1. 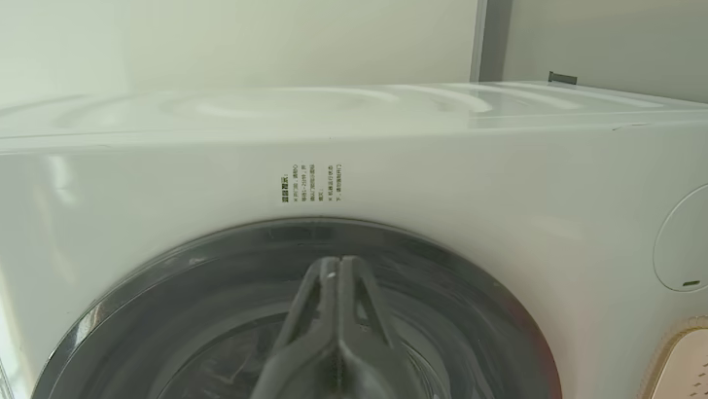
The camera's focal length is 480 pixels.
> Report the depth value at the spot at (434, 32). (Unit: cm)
103.1 cm
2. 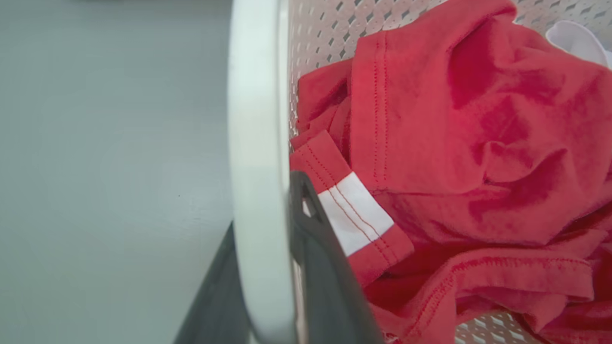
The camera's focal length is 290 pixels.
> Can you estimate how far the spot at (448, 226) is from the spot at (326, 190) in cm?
6.8 cm
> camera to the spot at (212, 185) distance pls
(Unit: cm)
23.2 cm
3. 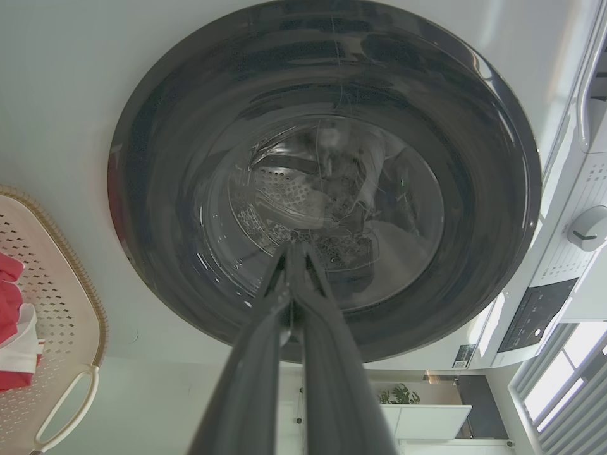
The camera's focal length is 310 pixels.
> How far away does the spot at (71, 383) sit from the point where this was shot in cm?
40.1 cm
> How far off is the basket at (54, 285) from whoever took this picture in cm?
40.4 cm
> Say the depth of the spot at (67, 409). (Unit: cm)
37.5 cm
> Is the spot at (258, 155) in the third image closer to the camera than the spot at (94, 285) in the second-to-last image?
nope
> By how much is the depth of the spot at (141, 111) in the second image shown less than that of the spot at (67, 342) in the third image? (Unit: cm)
19.9 cm
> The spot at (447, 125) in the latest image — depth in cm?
29.7 cm
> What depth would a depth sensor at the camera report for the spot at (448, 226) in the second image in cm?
15.5 cm
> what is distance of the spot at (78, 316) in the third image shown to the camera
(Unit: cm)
42.8 cm
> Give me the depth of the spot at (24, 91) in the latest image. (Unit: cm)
31.9 cm
